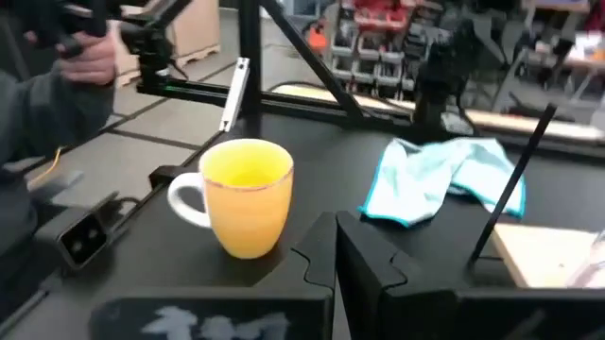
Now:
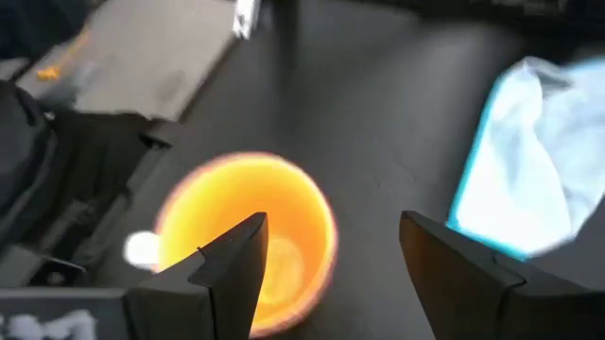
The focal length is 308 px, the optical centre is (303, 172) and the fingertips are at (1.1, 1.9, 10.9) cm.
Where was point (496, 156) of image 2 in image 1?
[387, 181]
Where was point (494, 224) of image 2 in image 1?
[389, 209]
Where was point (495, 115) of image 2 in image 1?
[383, 164]
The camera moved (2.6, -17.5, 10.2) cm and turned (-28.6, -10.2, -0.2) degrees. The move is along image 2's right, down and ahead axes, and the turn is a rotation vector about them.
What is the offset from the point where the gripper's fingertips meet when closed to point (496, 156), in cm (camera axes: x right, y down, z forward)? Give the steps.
Match in image 1: (387, 181)
Lens distortion: small
With the camera's turn undone = (387, 181) rotated by (28.6, 10.2, 0.2) degrees = (466, 10)
Disparity in y = 10 − 156 = -146 px
Pixels from centre = 10 − 172 = -162 px
Depth = (focal length × move down − pixels from centre × move ahead) / disparity = (308 × (-17.5) − (-162) × 10.2) / (-146) = (-5390 − (-1652.4)) / (-146) = -3737.6 / (-146) = 25.6 cm
Right of the camera ≈ 16.2 cm
Down from the camera ≈ -1.3 cm
From the fingertips = (right, down, depth) − fingertips = (16.2, -1.3, 25.6) − (1.1, 1.9, 10.9) = (15.1, -3.2, 14.7) cm
Between the fingers? no
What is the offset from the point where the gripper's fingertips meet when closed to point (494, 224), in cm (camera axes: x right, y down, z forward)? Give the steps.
Match in image 1: (389, 209)
Lens distortion: small
With the camera's turn undone = (389, 209) rotated by (28.6, 10.2, 0.2) degrees = (462, 46)
Disparity in y = 46 − 224 = -178 px
Pixels from centre = 46 − 172 = -126 px
Depth = (focal length × move down − pixels from centre × move ahead) / disparity = (308 × (-17.5) − (-126) × 10.2) / (-178) = (-5390 − (-1285.2)) / (-178) = -4104.8 / (-178) = 23.1 cm
Right of the camera = (x − centre x) × depth / focal length = (494 − 303) × 23.1 / 308 = 14.3 cm
Down from the camera = (y − centre y) × depth / focal length = (224 − 172) × 23.1 / 308 = 3.9 cm
From the fingertips = (right, down, depth) − fingertips = (14.3, 3.9, 23.1) − (1.1, 1.9, 10.9) = (13.2, 2.0, 12.2) cm
Between the fingers? no
